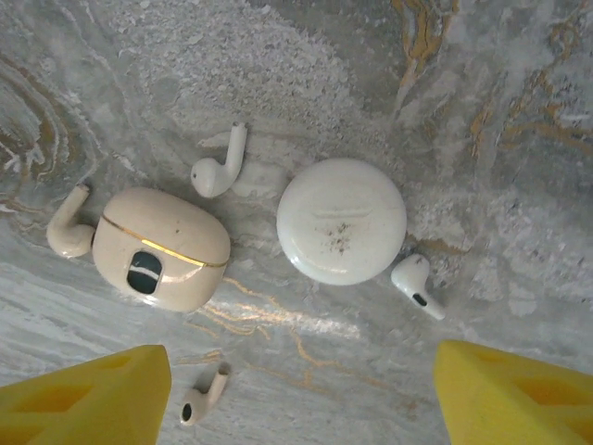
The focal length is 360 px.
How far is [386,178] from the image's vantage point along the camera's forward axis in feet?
0.44

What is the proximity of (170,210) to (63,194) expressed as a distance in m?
0.06

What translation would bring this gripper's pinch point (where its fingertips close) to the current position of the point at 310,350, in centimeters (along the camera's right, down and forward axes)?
(0.5, 2.5, 7.6)

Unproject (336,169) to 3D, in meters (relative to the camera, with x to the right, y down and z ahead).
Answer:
(0.014, -0.020, 0.134)

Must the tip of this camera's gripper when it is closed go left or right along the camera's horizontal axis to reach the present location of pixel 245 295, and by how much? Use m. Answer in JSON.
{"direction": "left", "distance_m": 0.025}

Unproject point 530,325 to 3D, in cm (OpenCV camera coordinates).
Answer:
(10.2, 4.5, 15.7)

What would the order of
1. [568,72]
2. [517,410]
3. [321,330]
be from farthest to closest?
[321,330] > [568,72] > [517,410]

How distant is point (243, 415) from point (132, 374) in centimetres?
12.5

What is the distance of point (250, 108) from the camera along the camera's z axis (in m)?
0.14

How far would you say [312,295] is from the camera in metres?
0.16

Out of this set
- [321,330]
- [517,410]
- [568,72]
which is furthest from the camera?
[321,330]

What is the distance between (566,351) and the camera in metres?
0.16

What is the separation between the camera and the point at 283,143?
147 millimetres

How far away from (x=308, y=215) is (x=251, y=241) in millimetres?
36

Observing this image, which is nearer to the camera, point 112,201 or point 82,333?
point 112,201

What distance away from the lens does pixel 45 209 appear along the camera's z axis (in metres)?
0.16

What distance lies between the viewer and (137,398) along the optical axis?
0.08 m

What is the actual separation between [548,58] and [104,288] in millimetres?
209

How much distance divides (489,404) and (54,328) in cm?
19.5

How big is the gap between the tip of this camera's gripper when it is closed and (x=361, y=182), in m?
0.07

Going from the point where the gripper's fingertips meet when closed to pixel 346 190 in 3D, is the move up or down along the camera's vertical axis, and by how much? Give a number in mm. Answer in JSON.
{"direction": "up", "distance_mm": 47}

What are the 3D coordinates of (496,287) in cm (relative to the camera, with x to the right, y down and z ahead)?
(8.5, 2.8, 15.4)

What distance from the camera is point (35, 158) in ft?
0.52

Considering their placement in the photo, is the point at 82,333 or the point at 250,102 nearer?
the point at 250,102

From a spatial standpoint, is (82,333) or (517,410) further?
(82,333)

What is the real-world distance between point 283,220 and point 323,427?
0.11 meters

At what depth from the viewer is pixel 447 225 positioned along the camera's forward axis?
14.9 centimetres
